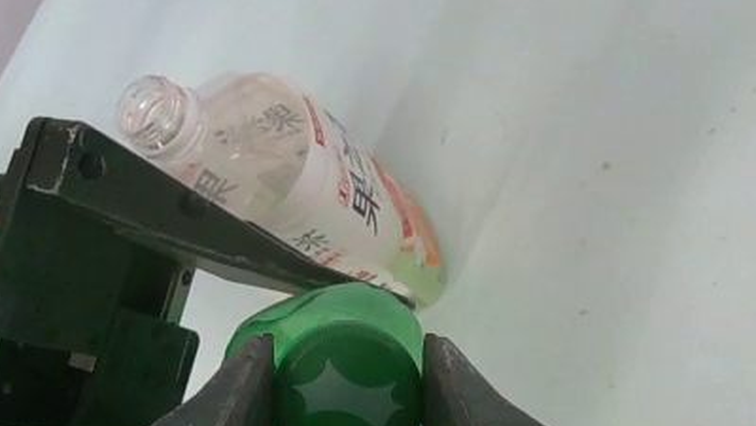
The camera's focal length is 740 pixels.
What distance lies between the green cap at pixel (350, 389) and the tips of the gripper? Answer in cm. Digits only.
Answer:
1.6
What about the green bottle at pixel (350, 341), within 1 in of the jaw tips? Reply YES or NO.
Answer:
YES.
